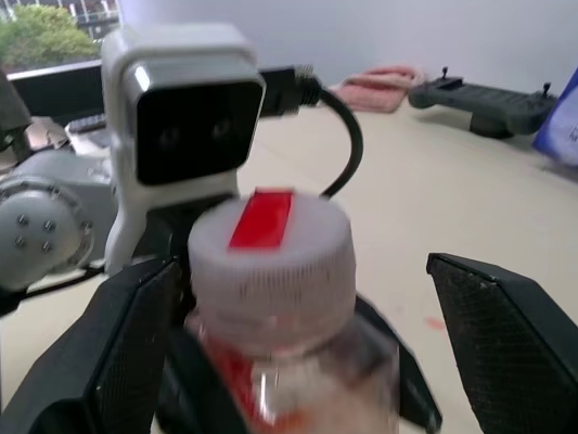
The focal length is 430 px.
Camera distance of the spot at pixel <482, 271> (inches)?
3.4in

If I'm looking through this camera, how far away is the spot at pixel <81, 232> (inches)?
8.6in

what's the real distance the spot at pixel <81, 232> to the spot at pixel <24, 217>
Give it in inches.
1.1in

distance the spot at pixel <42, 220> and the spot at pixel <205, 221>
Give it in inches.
5.0in

